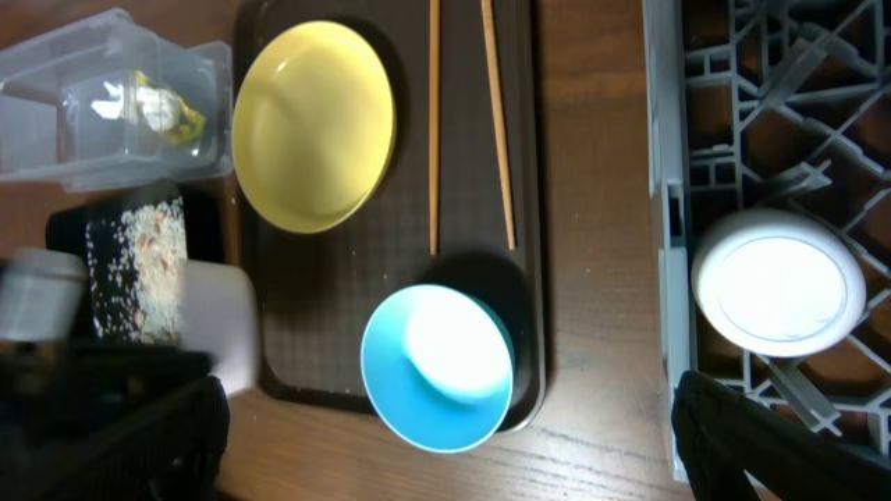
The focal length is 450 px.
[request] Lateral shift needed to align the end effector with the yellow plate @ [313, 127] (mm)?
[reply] left: 119
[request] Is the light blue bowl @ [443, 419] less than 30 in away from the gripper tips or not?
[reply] yes
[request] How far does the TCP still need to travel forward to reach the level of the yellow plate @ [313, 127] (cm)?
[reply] 35
